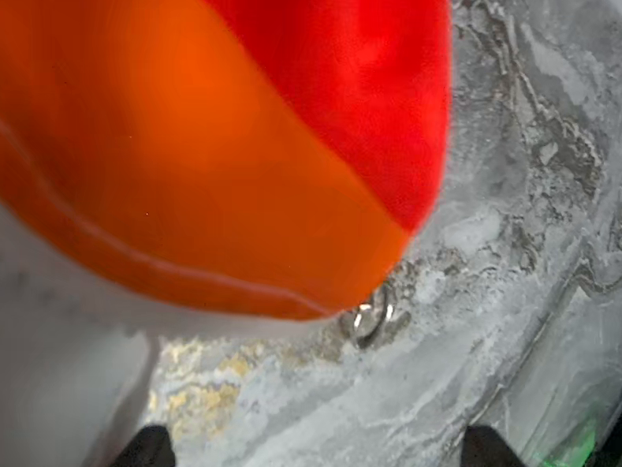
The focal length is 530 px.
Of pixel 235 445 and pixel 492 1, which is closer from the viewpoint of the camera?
pixel 235 445

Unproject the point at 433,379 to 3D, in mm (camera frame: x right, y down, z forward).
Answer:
(45, 48, 201)

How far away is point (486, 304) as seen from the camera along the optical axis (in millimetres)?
217

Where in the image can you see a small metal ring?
(369, 316)

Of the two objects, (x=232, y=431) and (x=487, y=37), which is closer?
(x=232, y=431)

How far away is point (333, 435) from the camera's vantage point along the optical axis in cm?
16.8

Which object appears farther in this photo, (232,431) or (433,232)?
(433,232)

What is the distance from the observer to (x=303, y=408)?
15.6 cm

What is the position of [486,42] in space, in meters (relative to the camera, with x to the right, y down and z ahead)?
(0.063, -0.065, 0.182)

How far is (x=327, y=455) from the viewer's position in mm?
167

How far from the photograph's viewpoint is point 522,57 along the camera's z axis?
0.20m

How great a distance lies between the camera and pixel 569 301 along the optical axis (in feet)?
0.90

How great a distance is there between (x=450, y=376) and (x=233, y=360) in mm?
104

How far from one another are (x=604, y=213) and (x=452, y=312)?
143 millimetres

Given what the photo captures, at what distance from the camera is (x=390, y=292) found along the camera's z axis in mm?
172

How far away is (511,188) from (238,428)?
0.453ft

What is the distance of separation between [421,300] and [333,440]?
5.1cm

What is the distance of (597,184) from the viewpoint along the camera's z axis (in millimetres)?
276
